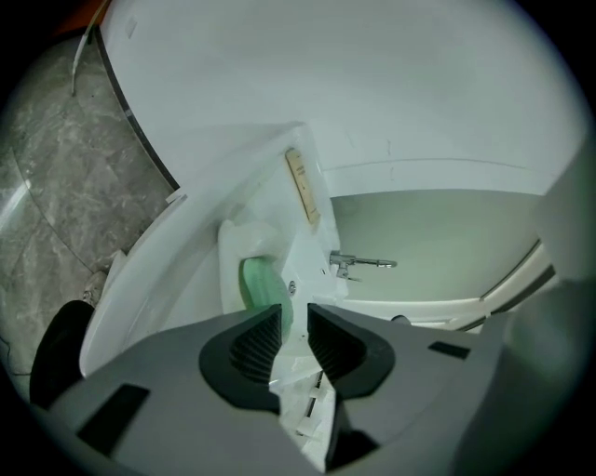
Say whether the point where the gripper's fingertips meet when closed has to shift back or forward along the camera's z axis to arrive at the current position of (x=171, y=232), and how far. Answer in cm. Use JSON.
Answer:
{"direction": "back", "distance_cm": 2.1}

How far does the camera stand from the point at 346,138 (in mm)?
295

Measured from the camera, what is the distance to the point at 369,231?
730 mm

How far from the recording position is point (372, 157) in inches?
12.24

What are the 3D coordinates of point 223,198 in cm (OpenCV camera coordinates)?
(-8.1, -4.4, 14.1)

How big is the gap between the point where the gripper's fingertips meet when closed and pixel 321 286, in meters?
0.598

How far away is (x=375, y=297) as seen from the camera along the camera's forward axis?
1366 millimetres

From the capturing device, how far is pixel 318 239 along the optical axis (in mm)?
456

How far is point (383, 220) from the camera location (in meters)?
0.651

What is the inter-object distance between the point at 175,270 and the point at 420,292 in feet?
5.529

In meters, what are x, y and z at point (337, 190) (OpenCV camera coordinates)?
(0.125, -0.151, 0.414)

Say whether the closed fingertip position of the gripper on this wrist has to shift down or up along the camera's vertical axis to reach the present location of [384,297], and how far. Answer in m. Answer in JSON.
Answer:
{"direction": "down", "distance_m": 0.597}

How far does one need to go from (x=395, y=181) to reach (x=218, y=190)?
1.404ft

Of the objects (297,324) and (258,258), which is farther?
(297,324)

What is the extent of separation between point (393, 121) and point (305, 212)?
32.1 centimetres

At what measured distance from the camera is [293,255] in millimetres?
507

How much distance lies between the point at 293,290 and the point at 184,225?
547mm

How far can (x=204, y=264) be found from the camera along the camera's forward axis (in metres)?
0.129

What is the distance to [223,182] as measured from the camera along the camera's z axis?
0.134 m

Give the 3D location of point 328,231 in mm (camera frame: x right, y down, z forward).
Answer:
(114, -28, 511)

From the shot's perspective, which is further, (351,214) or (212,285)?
(351,214)

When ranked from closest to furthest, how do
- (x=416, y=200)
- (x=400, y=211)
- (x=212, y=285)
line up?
(x=212, y=285), (x=416, y=200), (x=400, y=211)

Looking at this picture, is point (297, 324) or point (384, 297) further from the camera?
point (384, 297)

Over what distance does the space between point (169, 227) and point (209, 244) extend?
0.051m

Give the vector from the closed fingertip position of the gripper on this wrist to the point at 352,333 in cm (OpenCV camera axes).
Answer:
(2.0, -0.5, -4.8)

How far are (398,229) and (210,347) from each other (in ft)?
2.759

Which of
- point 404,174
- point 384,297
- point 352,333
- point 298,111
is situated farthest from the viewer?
point 384,297
